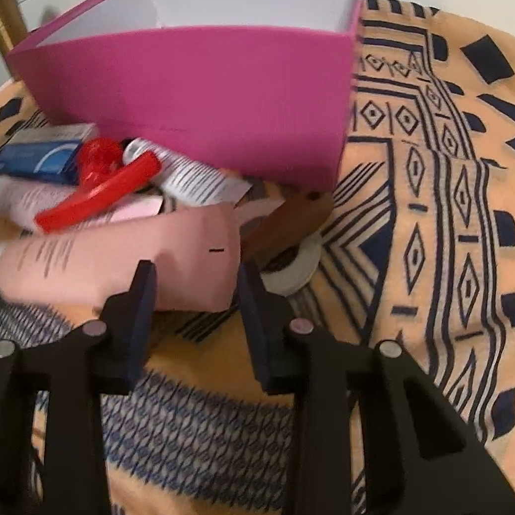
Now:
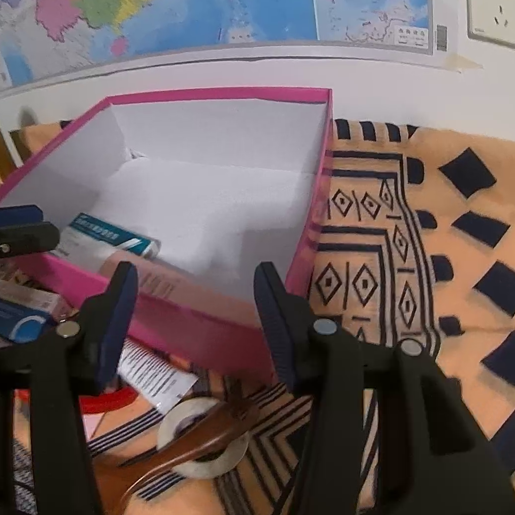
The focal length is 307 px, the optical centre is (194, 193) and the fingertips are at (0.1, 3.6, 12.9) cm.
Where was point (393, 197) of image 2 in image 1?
[420, 67]
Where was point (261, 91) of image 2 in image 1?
out of view
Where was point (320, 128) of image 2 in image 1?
out of view
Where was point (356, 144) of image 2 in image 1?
[384, 15]
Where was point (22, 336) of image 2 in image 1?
[48, 165]
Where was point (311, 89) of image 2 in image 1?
out of view
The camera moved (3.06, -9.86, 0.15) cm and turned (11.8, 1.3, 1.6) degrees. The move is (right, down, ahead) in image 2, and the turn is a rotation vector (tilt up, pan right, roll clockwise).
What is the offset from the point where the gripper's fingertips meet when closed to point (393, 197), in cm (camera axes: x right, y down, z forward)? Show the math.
In image 1: (420, 67)
Lens distortion: too large to triangulate
Depth: about 28.6 cm
Right of the camera: about 21.9 cm
Down from the camera: about 0.4 cm
Offset = (right, down, depth) - fingertips = (21.9, 0.4, 28.6) - (0.1, 3.6, 12.9) = (21.8, -3.2, 15.7) cm
If I closed now, would that point be between the fingertips? no
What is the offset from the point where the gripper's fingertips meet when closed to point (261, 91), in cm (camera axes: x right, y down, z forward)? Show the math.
In image 1: out of view, so can't triangulate
Depth: about 29.3 cm
Right of the camera: about 6.8 cm
Down from the camera: about -10.3 cm
Offset = (right, down, depth) - fingertips = (6.8, -10.3, 29.3) - (0.1, 3.6, 12.9) = (6.7, -13.9, 16.4) cm
If I closed now, would that point be between the fingertips? no
